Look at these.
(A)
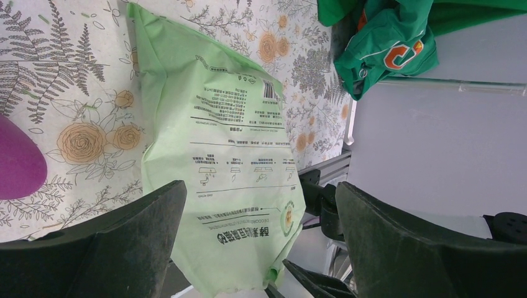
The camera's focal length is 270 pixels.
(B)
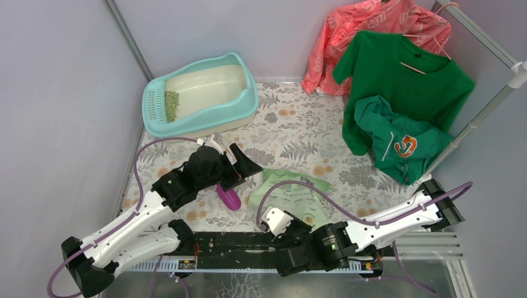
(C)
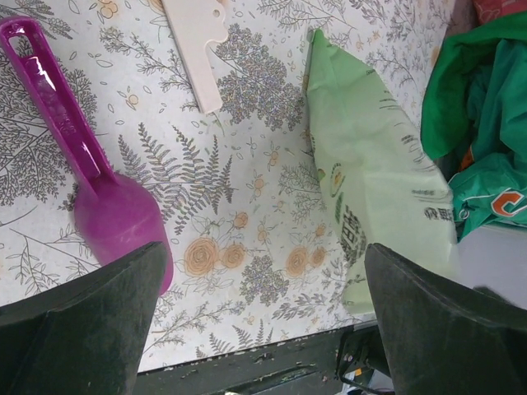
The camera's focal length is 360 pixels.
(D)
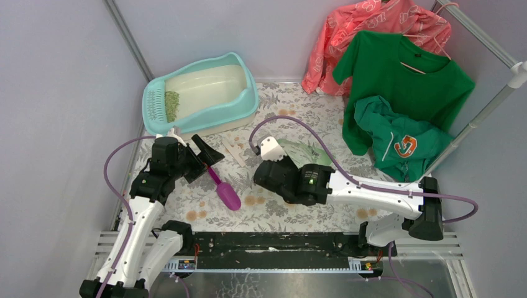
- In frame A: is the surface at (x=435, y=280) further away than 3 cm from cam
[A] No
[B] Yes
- B
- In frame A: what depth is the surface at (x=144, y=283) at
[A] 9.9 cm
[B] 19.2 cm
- A
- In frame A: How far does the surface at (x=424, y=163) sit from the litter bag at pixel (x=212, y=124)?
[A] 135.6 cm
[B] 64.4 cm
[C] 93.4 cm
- B
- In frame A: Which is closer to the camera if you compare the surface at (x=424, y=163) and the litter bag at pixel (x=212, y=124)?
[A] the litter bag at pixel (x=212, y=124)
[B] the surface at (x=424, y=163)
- A
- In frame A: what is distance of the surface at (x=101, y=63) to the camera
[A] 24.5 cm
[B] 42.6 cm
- A
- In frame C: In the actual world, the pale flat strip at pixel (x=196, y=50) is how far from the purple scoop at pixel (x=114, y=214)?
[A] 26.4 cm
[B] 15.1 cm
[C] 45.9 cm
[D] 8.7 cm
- B
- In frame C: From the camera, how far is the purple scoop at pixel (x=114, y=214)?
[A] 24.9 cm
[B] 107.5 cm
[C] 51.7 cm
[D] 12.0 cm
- A
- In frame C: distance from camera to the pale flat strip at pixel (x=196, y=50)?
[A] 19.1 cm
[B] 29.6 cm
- B
